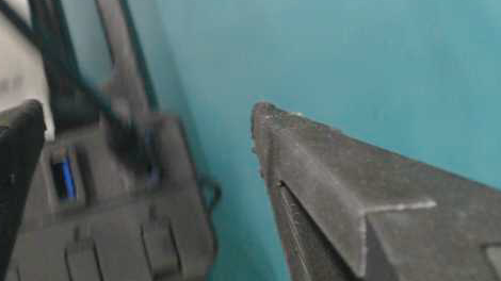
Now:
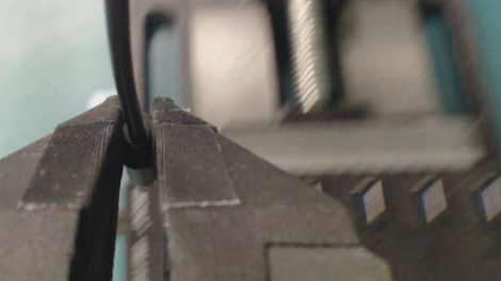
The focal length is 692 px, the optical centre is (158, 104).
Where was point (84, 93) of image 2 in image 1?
out of view
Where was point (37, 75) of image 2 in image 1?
out of view
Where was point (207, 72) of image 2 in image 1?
out of view
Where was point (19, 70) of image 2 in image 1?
out of view
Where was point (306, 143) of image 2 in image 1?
out of view
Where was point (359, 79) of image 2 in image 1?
out of view
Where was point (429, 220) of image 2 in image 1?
out of view
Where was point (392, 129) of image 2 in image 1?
out of view
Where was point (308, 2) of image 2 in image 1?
out of view
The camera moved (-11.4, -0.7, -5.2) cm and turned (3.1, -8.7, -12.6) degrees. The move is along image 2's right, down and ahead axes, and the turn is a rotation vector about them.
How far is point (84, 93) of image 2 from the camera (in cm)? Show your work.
Same point in image 1: out of view, so can't triangulate
Depth by eye ≈ 32.9 cm
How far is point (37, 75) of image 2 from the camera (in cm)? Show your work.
Same point in image 1: out of view, so can't triangulate
Depth by eye ≈ 33.5 cm
